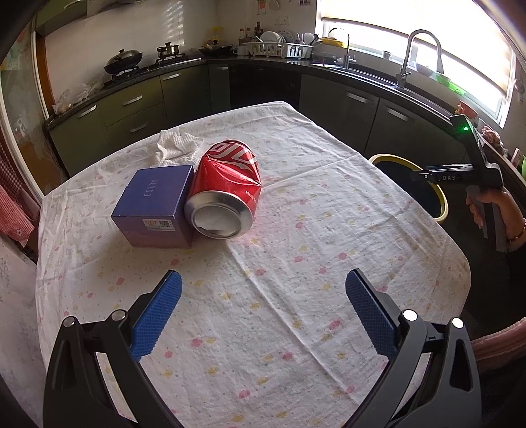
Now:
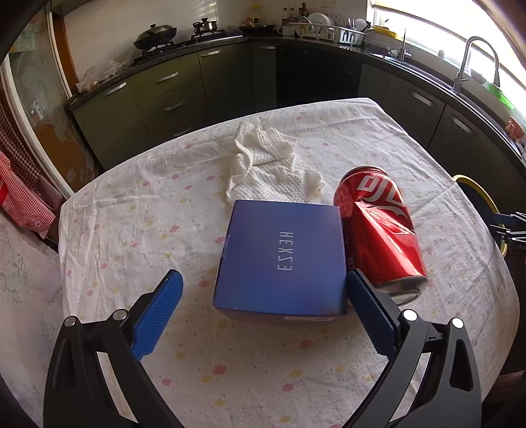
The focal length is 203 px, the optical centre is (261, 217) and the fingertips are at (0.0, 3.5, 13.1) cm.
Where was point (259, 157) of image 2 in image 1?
[172, 153]
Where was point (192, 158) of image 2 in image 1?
[131, 158]
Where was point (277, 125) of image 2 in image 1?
[191, 131]
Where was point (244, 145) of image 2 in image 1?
[164, 147]
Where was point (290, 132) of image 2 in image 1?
[201, 134]
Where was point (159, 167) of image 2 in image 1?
[109, 166]
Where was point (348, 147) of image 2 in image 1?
[245, 139]
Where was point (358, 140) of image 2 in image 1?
[257, 133]
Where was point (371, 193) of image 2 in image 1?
[218, 152]
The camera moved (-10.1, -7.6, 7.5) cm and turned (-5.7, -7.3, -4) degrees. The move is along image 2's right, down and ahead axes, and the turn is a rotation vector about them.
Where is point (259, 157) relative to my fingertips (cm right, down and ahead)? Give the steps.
In image 1: (172, 153)
Lens distortion: too large to triangulate
Estimated depth ≈ 23.7 cm
Right of the camera ≈ -0.1 cm
Down from the camera ≈ -7.2 cm
From the fingertips = (right, down, depth) - fingertips = (-0.1, -7.2, 23.7) - (0.0, 3.5, 13.1) = (-0.1, -10.7, 10.6) cm
Would closing now pinch that exact spot? no
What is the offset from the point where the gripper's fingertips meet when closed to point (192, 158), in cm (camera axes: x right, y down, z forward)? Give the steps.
In image 1: (131, 158)
Lens distortion: too large to triangulate
Estimated depth ≈ 24.3 cm
Right of the camera ≈ -8.8 cm
Down from the camera ≈ -7.6 cm
From the fingertips = (right, down, depth) - fingertips = (-8.8, -7.6, 24.3) - (0.0, 3.5, 13.1) = (-8.8, -11.1, 11.2) cm
Would closing now pinch that exact spot? no
